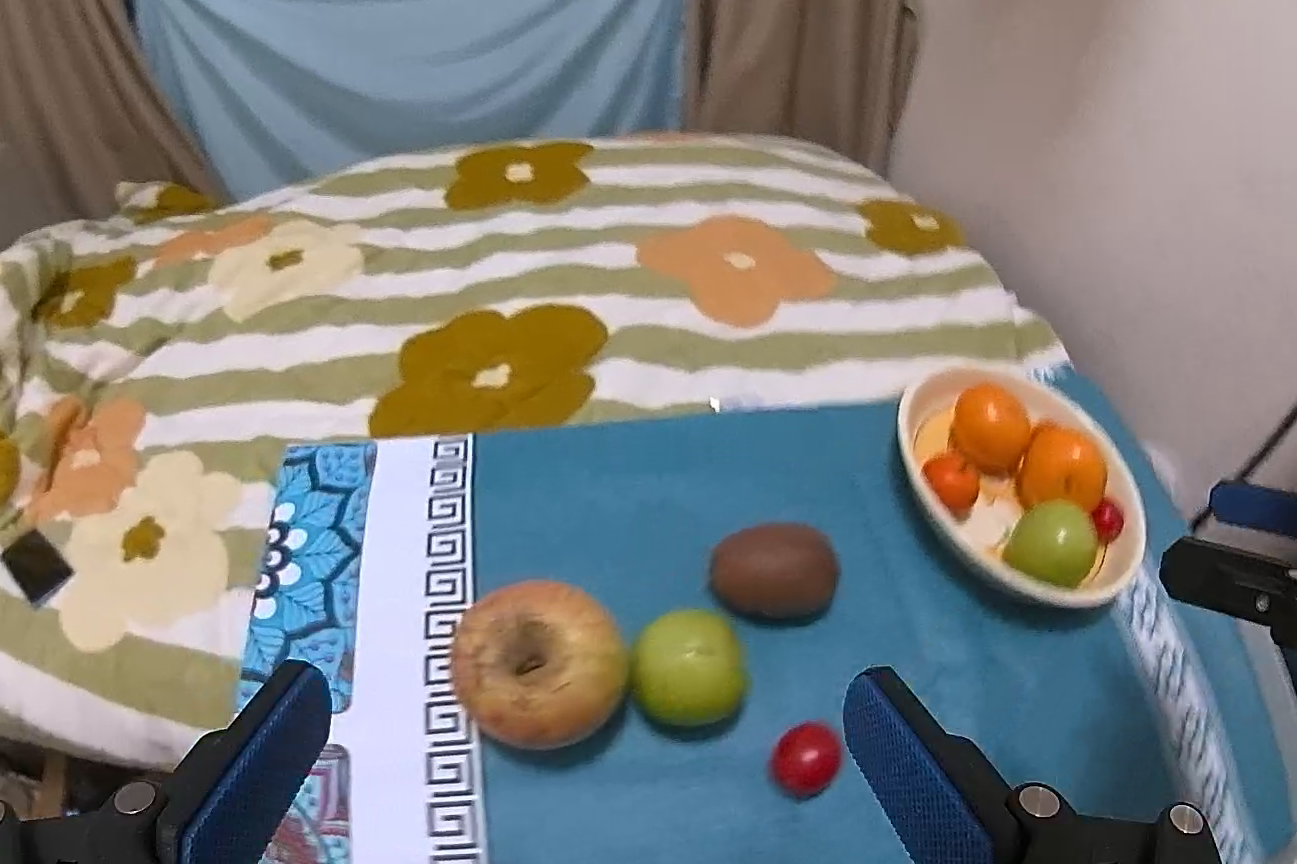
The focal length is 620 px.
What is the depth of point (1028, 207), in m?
0.860
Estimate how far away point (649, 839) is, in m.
0.236
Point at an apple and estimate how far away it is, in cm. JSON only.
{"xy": [539, 661], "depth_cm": 23.1}
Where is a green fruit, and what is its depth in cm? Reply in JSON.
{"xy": [688, 666], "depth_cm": 24.0}
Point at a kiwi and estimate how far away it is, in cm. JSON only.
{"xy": [775, 569], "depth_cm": 28.3}
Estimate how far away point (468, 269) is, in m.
0.846
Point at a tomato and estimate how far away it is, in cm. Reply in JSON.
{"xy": [805, 758], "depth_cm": 23.2}
